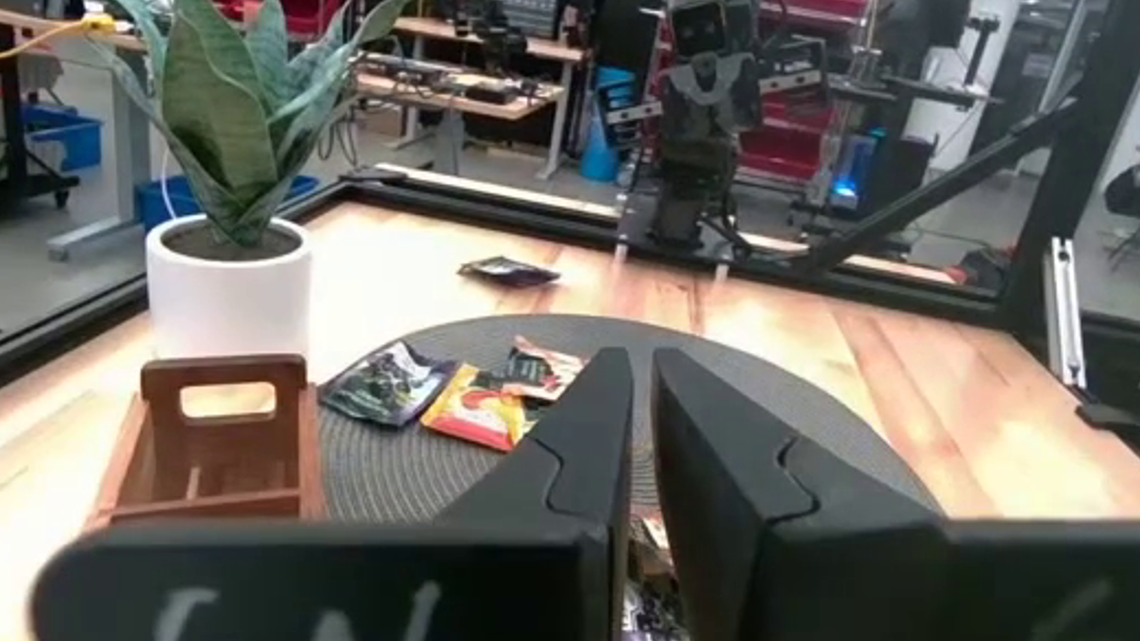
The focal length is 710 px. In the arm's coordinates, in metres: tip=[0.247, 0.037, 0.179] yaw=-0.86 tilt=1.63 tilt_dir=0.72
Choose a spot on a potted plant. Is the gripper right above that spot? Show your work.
Potted plant: pixel (249, 99)
Where the gripper would land: below the image
Gap right in the image ≈ -0.180 m
Gap up in the image ≈ 0.270 m
Image right, in the arm's axes = (cos(yaw), sin(yaw)) = (cos(-0.86), sin(-0.86)) = (0.652, -0.758)
Image up, in the arm's axes = (-sin(yaw), cos(yaw)) = (0.758, 0.652)
Move = gap right × image right + gap up × image up = -0.180 × (0.652, -0.758) + 0.270 × (0.758, 0.652) = (0.087, 0.312) m
Goal = tip + move = (0.247, 0.037) + (0.087, 0.312) = (0.334, 0.349) m
Length of the move = √(0.087² + 0.312²) = 0.324 m
Lined up (within 0.02 m)? 0.324 ≥ 0.02, so no
